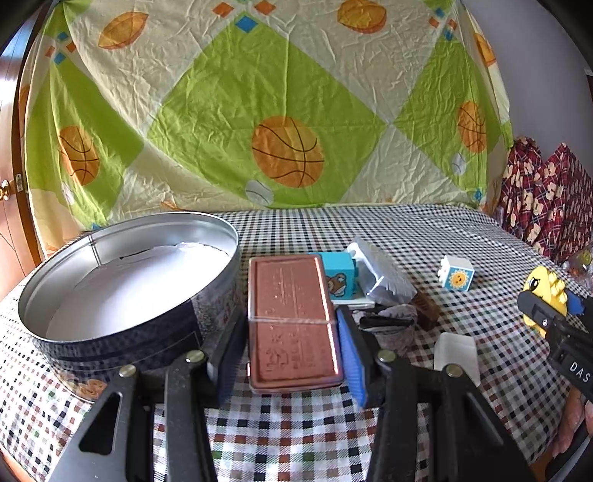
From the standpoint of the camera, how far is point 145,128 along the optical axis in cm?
38.5

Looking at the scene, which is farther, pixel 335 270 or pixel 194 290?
pixel 194 290

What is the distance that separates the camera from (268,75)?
38.7cm

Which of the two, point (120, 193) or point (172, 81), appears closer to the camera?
point (172, 81)

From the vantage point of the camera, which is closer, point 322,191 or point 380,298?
point 380,298

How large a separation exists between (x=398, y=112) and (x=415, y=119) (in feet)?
0.17

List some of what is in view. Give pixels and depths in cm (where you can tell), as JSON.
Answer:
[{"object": "round metal tin", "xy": [117, 327]}, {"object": "blue bear block", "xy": [338, 275], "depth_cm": 18.8}, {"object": "clear ribbed plastic box", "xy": [382, 274]}, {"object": "white sun block", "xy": [456, 273], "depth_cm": 23.6}, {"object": "flat brown rectangular box", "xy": [292, 320], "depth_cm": 10.6}]

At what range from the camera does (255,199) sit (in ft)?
1.71

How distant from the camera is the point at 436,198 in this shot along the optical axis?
559 mm

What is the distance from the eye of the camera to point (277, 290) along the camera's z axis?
11.8 centimetres

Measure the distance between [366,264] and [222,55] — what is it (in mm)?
474

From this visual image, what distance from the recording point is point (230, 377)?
0.08m

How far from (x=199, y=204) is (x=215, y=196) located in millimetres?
42

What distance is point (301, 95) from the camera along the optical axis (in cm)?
41.7

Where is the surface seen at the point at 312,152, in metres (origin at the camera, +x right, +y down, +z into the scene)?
(0.035, -0.190, 0.476)

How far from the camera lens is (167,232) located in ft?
1.03

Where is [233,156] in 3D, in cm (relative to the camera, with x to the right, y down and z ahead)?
(-12.9, -17.6, 45.1)

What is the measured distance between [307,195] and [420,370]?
1.587 feet
